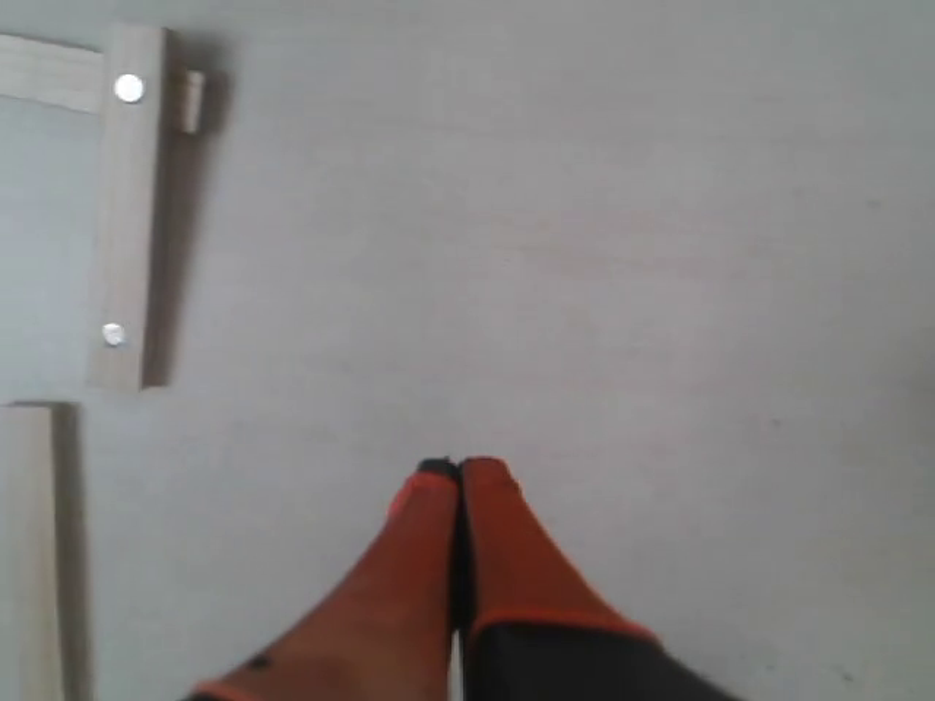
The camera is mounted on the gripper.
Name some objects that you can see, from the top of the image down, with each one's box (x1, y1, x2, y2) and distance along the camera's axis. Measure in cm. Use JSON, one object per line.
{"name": "wooden stick", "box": [89, 25, 168, 391], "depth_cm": 20.6}
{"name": "wooden stick", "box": [0, 35, 206, 134], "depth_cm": 21.0}
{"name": "wooden stick", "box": [0, 406, 66, 701], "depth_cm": 23.3}

